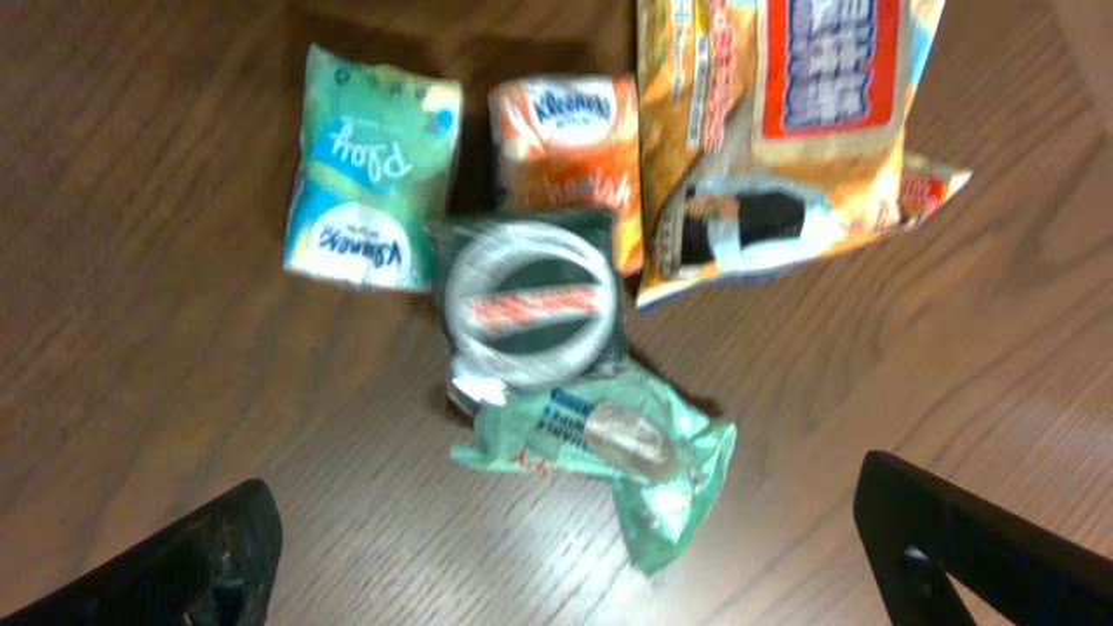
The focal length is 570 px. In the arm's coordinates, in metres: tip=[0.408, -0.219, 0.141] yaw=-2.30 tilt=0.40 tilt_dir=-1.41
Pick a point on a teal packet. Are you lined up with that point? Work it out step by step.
Teal packet: at (379, 115)
Where the gripper would land: (474, 378)
Error right in the picture ≈ -0.029 m
Error up in the picture ≈ 0.088 m
Picture right, in the arm's axes = (cos(yaw), sin(yaw)) = (cos(-2.30), sin(-2.30)) = (-0.666, -0.746)
Picture up, in the arm's axes = (-sin(yaw), cos(yaw)) = (0.746, -0.666)
Move = error right * picture right + error up * picture up = -0.029 * (-0.666, -0.746) + 0.088 * (0.746, -0.666) = (0.085, -0.037) m
New position = tip + move = (0.408, -0.219) + (0.085, -0.037) = (0.493, -0.256) m
Length of the move = sqrt(0.085^2 + (-0.037)^2) = 0.093 m
Lined up (within 0.02 m)? 0.093 >= 0.02, so no
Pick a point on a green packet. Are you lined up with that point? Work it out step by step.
Green packet: at (616, 428)
Where the gripper would land: (474, 378)
Error right in the picture ≈ 0.056 m
Error up in the picture ≈ -0.025 m
Picture right, in the arm's axes = (cos(yaw), sin(yaw)) = (cos(-2.30), sin(-2.30)) = (-0.666, -0.746)
Picture up, in the arm's axes = (-sin(yaw), cos(yaw)) = (0.746, -0.666)
Move = error right * picture right + error up * picture up = 0.056 * (-0.666, -0.746) + (-0.025) * (0.746, -0.666) = (-0.056, -0.025) m
New position = tip + move = (0.408, -0.219) + (-0.056, -0.025) = (0.352, -0.244) m
Length of the move = sqrt((-0.056)^2 + (-0.025)^2) = 0.061 m
Lined up (within 0.02 m)? 0.061 >= 0.02, so no
